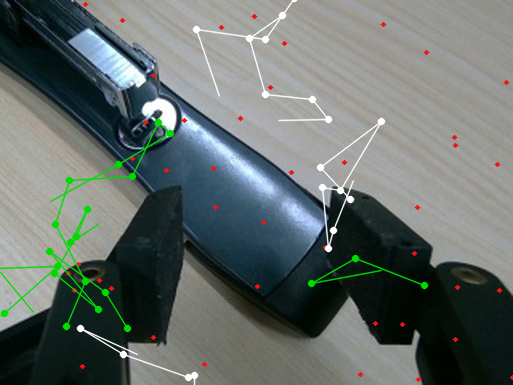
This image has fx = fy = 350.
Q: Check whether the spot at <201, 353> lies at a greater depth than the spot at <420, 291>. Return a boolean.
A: True
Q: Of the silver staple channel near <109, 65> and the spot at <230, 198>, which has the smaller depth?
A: The closer one is the silver staple channel near <109, 65>.
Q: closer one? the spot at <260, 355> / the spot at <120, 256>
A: The spot at <120, 256> is nearer the lens.
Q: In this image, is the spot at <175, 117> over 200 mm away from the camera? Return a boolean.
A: False
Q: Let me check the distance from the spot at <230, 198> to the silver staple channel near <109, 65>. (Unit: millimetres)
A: Approximately 67 mm.
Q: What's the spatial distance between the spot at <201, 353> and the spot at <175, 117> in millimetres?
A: Best guess: 97 mm.
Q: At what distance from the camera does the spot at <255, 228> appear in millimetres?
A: Looks like 138 mm.
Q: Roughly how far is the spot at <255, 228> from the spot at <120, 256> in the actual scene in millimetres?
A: The distance is about 76 mm.
